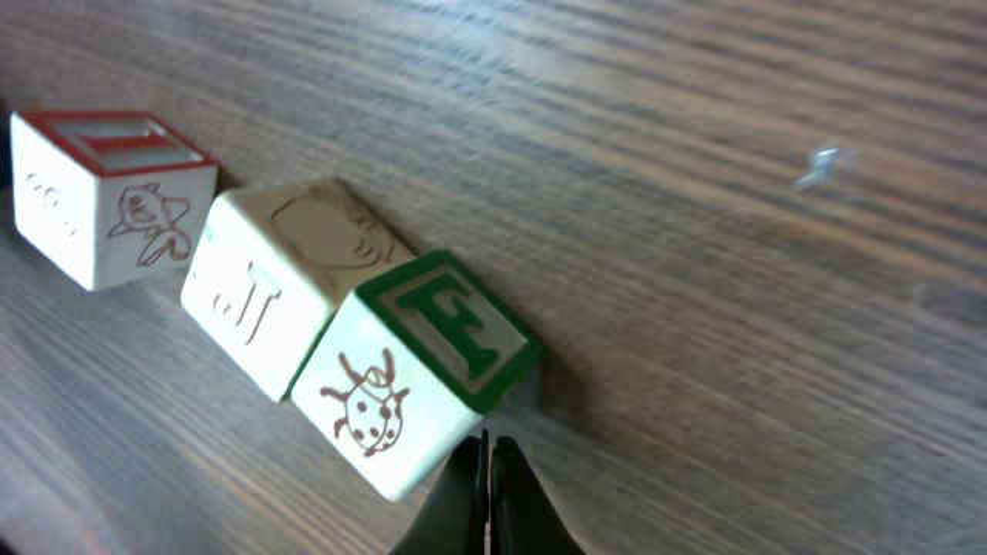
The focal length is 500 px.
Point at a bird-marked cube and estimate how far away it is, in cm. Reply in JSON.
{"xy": [114, 179], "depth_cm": 10.6}
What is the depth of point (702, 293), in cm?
8.7
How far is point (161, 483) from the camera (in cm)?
19.5
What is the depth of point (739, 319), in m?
0.086
